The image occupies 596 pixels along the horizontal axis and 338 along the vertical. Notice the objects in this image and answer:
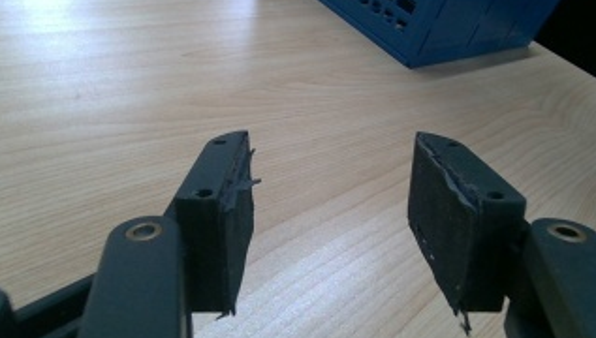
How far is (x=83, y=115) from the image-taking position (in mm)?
233

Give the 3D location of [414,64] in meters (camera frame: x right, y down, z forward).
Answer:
(0.110, -0.098, 0.381)

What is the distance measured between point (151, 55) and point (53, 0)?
95mm

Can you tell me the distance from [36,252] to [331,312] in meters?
0.13

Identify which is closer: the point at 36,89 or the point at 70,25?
the point at 36,89

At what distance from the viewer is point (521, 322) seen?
73 millimetres

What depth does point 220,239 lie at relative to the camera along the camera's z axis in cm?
8.0

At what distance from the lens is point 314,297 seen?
18.6cm

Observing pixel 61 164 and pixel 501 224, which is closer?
pixel 501 224

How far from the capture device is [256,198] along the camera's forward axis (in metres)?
0.22

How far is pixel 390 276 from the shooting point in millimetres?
204

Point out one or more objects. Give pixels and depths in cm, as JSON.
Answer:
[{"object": "crate", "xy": [433, 2], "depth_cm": 34.6}]

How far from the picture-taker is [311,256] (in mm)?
202

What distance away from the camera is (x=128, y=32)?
305 millimetres

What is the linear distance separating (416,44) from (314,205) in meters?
0.22

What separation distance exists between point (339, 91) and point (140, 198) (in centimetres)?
17.8

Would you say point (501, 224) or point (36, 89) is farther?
point (36, 89)

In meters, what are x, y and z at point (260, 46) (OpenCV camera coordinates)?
(-0.031, -0.102, 0.340)
